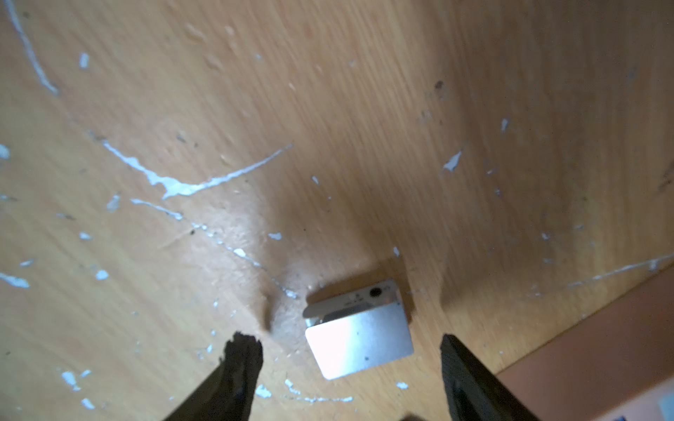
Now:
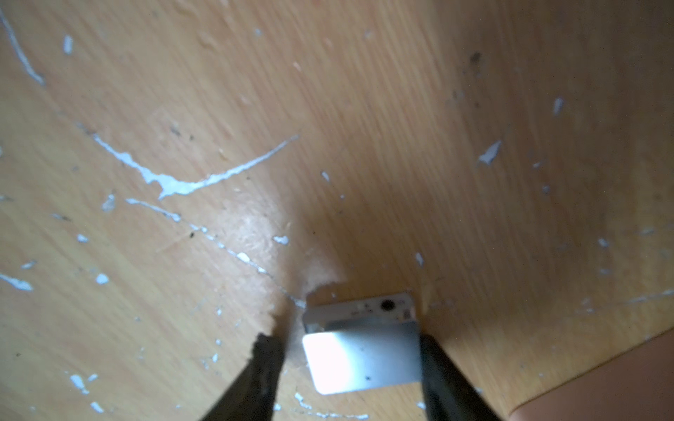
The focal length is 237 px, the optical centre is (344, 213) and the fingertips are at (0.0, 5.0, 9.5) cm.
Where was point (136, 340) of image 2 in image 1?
[133, 334]
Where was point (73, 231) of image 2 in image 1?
[76, 229]
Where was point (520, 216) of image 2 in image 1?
[478, 214]
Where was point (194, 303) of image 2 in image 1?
[192, 297]
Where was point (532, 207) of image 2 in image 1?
[487, 207]
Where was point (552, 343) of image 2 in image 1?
[508, 324]
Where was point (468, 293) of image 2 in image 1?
[438, 281]
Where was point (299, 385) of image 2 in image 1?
[289, 371]
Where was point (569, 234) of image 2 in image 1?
[518, 230]
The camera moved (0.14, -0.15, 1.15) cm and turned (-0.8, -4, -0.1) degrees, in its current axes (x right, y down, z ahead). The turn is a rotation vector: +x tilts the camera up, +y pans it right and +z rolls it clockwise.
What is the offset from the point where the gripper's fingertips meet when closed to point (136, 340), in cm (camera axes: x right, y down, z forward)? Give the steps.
Match in image 1: (133, 334)
Lens distortion: small
With the camera's turn undone = (133, 334) rotated by (0.8, 4, 0.1) degrees = (162, 323)
Shift in x = 162 - 136 = 26 px
Pixels from centre = 162 - 344 = -182 px
Depth = (focal length * move right - pixels from centre * move ahead) / shift = (237 * 0.14 - (-182) * 1.15) / 26 = (33.18 - (-209.3)) / 26 = 242.48 / 26 = 9.3 cm
Right of the camera ≈ -8.2 cm
Down from the camera ≈ 4.7 cm
From the fingertips = (right, down, depth) - fingertips = (-8.2, 4.7, 9.3) - (0.0, 5.0, 9.5) = (-8.2, -0.3, -0.2) cm
Would closing now pinch that exact spot? no
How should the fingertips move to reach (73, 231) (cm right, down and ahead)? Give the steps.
Match in image 1: (76, 229)
Lens distortion: small
With the camera's turn undone = (76, 229) rotated by (0.8, 4, 0.1) degrees = (111, 224)
Shift in x = 111 - 73 = 38 px
Pixels from centre = 111 - 344 = -233 px
Depth = (focal length * move right - pixels from centre * move ahead) / shift = (237 * 0.14 - (-233) * 1.15) / 38 = (33.18 - (-267.95)) / 38 = 301.13 / 38 = 7.9 cm
Right of the camera = (x - centre x) * depth / focal length = (73 - 344) * 7.9 / 237 = -9.0 cm
Down from the camera = (y - centre y) * depth / focal length = (231 - 213) * 7.9 / 237 = 0.6 cm
From the fingertips = (right, down, depth) - fingertips = (-9.0, 0.6, 7.9) - (0.0, 5.0, 9.5) = (-9.0, -4.4, -1.6) cm
Would closing now pinch that exact spot? no
